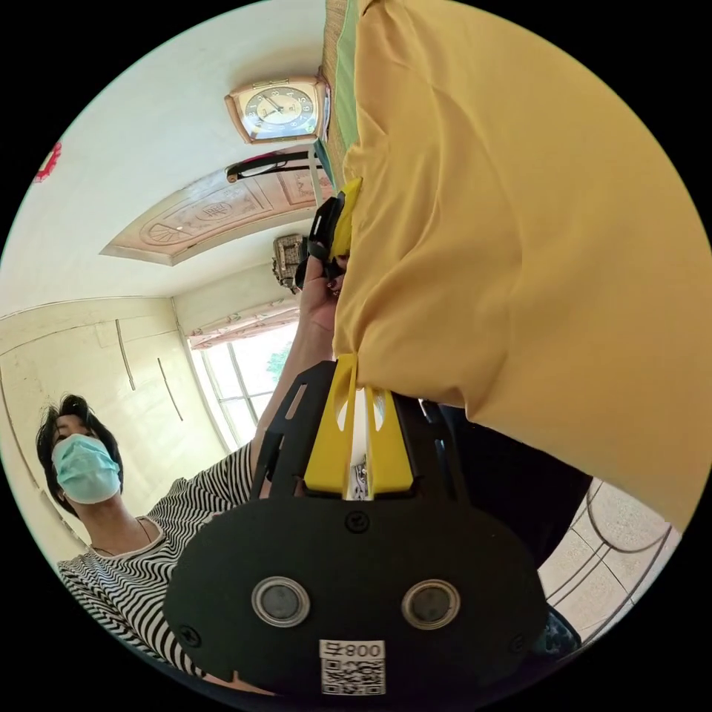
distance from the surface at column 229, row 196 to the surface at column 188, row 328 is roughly 237 cm
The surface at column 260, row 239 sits 174 cm from the camera.
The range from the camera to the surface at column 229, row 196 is 100 cm.
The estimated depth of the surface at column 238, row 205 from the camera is 117 cm.
